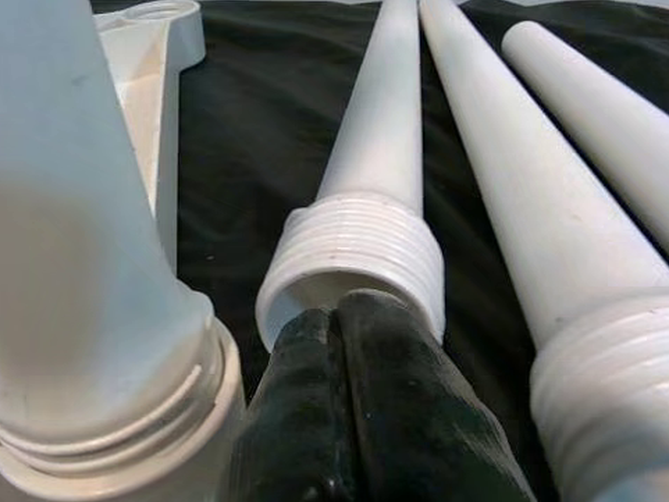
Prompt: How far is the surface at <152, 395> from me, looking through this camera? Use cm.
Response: Looks like 10.3cm.

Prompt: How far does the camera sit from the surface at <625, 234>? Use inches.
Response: It's about 6.6in away.

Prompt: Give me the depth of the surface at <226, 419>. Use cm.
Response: Roughly 11.6cm from the viewpoint.

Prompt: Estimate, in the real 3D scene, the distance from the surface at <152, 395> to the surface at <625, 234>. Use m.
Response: About 0.137m apart.

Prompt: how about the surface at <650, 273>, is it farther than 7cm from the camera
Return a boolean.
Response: True

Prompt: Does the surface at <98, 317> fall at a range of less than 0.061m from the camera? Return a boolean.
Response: False

